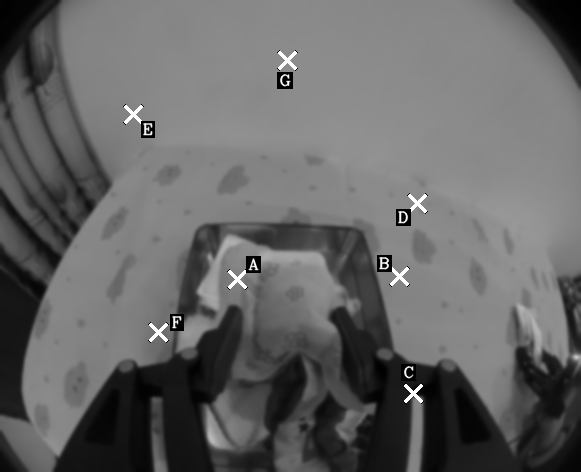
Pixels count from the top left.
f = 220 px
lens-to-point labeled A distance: 0.169 meters
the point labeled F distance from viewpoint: 0.196 meters
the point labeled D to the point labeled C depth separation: 0.279 meters
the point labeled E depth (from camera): 0.335 meters
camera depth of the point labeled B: 0.260 meters
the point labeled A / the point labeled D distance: 0.336 meters
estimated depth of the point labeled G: 0.248 meters
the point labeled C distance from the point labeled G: 0.389 meters
